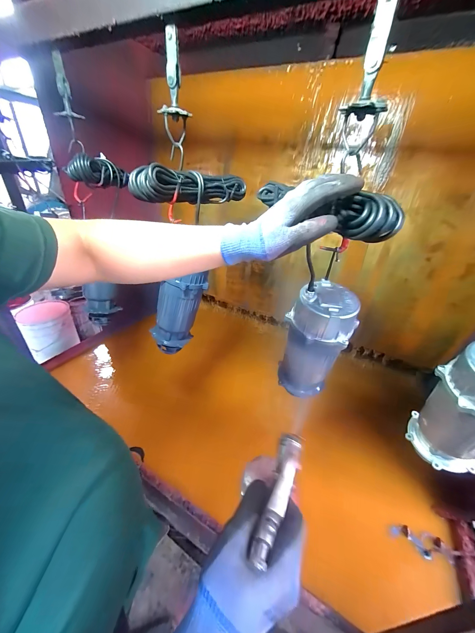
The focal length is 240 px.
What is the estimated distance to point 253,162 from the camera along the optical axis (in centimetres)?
123.4

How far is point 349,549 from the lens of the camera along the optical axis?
2.735ft

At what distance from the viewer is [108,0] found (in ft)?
1.58

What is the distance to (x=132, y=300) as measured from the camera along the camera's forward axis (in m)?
1.61

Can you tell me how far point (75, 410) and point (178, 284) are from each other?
1.469 feet

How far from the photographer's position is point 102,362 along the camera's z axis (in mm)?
1474

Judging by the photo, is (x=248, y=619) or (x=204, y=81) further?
(x=204, y=81)

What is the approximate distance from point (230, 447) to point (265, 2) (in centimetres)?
132.2

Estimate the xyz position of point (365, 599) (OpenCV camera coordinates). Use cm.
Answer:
(38.9, 86.4, 72.9)

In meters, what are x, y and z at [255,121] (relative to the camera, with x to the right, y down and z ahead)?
(0.086, -0.925, 1.137)

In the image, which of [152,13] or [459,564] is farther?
[459,564]

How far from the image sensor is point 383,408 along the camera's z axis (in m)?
1.15

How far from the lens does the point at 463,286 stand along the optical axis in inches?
39.72

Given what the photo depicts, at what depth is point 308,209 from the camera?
32.0 cm

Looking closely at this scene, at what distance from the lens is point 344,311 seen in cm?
50.5

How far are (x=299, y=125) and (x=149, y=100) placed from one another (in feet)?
2.89

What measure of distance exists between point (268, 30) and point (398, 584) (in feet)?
6.88

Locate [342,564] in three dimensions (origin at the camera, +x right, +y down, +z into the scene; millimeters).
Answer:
(354, 834, 804)

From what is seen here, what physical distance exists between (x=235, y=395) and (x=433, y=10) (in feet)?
5.49

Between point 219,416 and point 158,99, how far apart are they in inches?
68.56

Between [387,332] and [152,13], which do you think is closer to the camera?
[152,13]

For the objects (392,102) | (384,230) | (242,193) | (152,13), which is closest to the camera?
(384,230)

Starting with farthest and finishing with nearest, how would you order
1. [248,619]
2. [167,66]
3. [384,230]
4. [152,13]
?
[167,66] > [152,13] > [384,230] > [248,619]
